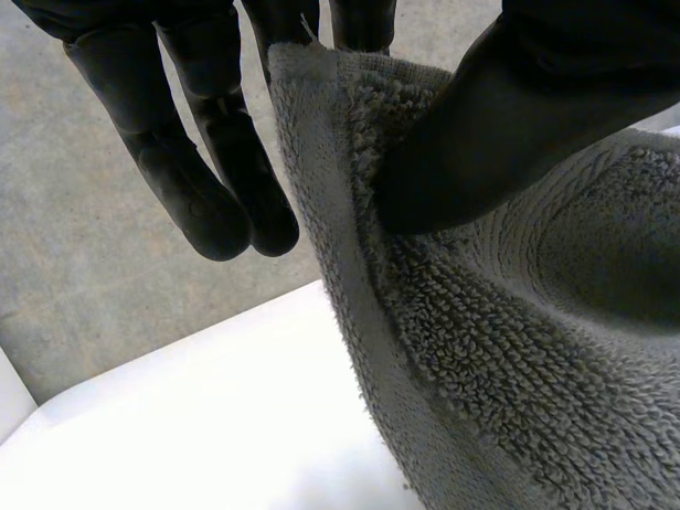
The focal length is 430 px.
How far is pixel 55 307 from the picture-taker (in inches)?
25.20

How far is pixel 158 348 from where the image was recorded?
677 mm

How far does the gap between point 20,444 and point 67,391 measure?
0.124 m

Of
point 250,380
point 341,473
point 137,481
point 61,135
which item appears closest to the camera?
point 341,473

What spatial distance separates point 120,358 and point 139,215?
0.223 metres

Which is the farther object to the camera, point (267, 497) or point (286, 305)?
point (286, 305)

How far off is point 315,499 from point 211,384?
24.8cm

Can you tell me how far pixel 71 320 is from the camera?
648 millimetres

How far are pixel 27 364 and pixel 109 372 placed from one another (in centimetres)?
11.6

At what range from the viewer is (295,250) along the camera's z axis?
704mm

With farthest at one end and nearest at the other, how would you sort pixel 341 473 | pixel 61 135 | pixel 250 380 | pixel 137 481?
pixel 61 135, pixel 250 380, pixel 137 481, pixel 341 473

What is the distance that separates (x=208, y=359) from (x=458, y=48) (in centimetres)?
62.2

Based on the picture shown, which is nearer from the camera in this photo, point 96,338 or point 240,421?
point 240,421

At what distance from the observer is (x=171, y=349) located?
0.654 meters

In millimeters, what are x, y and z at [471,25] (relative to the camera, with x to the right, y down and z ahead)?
(218, -378, 711)

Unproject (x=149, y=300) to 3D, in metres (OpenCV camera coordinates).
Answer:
(-0.293, 0.071, 0.667)

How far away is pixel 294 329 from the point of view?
0.564 metres

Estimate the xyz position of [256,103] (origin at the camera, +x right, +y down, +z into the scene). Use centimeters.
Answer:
(-12.6, -23.0, 65.8)

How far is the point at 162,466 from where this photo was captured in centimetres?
39.3

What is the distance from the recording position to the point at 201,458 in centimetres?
38.3

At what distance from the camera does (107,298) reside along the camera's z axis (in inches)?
25.74

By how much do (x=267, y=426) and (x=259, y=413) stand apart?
28 millimetres

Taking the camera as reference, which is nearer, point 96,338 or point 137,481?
point 137,481
